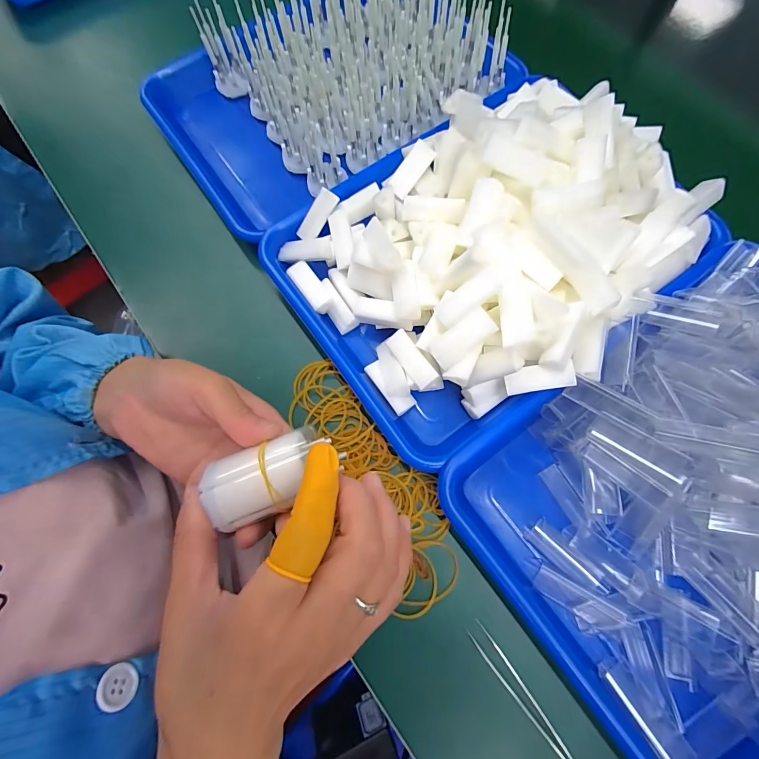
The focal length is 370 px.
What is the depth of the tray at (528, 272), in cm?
29.1
